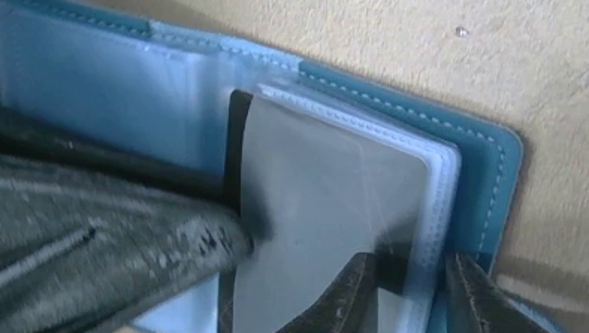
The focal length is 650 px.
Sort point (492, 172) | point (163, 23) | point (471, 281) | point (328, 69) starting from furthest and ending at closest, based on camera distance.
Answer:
point (163, 23) > point (328, 69) > point (492, 172) > point (471, 281)

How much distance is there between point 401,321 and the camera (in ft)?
0.52

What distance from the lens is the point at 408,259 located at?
0.491 ft

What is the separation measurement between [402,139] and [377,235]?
0.083ft

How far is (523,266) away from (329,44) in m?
0.07

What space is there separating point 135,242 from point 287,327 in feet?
0.23

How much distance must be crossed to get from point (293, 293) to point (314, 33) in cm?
6.8

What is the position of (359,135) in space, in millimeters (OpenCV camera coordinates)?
(15, -7, 148)

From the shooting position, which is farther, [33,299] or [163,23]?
[163,23]

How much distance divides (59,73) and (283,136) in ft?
0.25

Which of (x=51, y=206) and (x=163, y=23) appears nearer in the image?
(x=51, y=206)

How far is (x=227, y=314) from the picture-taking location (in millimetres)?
192

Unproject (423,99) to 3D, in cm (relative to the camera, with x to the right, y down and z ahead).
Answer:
(2.9, -1.5, 14.4)

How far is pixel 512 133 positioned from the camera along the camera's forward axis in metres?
0.13

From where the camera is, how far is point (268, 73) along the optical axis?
6.55 inches

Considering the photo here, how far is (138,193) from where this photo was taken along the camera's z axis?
0.16 m

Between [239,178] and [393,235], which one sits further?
[239,178]

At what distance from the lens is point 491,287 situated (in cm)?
11.3

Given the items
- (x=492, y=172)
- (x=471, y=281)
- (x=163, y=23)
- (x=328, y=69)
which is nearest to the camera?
(x=471, y=281)

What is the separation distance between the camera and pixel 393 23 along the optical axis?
14.3 centimetres

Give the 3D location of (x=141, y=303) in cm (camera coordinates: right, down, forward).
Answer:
(-3.5, 3.3, 16.0)

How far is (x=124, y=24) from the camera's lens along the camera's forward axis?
0.19 meters
